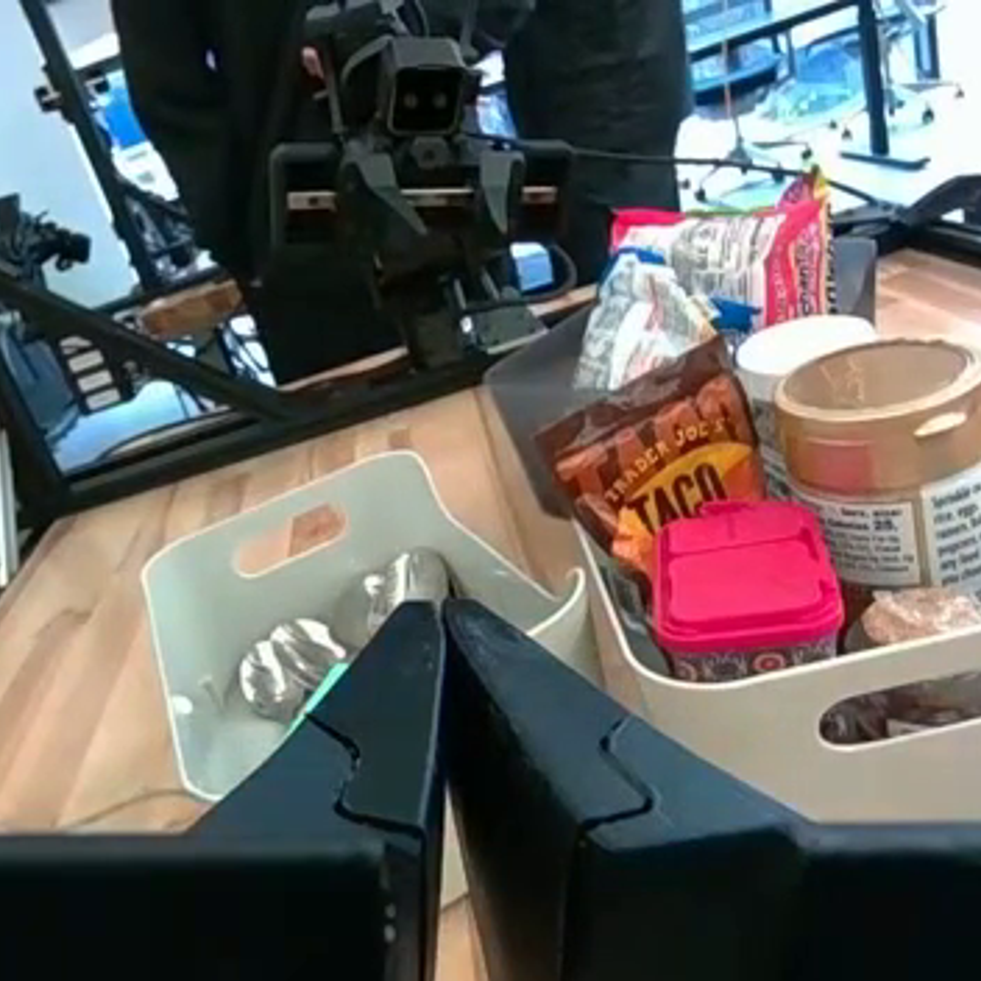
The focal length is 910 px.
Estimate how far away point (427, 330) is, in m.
0.710
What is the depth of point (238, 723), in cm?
41.8
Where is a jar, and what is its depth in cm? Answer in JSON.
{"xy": [926, 489], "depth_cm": 24.9}
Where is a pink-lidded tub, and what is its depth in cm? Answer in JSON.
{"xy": [748, 600], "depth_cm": 23.8}
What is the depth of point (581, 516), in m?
0.309
